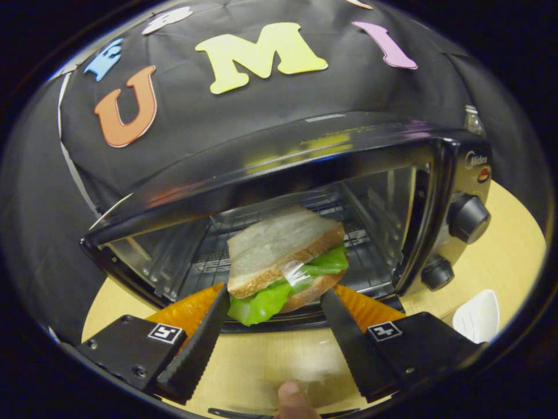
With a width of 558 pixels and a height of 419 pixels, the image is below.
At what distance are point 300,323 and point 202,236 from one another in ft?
0.795

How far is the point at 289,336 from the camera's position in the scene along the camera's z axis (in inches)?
7.03

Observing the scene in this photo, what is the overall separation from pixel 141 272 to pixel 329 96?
55.2cm

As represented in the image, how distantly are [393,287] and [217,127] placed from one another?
1.643ft

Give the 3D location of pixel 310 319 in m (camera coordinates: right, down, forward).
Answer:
(0.037, 0.140, 0.174)

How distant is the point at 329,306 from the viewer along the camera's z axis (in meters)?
0.117

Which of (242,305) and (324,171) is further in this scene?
(242,305)

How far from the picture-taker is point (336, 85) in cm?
36.3

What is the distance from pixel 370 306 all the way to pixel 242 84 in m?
0.507

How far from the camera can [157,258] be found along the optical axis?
200mm

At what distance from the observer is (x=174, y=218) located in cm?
9.5

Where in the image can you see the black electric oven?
[303, 151]

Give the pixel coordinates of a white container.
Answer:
[478, 317]

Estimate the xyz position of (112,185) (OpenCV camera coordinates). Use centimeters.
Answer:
(-50.8, -8.7, 39.7)

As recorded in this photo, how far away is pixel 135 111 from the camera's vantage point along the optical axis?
0.329 m

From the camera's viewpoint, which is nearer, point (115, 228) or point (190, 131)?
point (115, 228)

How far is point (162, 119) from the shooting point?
0.373 metres

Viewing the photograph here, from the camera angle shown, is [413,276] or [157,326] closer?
[157,326]

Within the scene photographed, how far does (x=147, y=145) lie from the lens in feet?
1.309
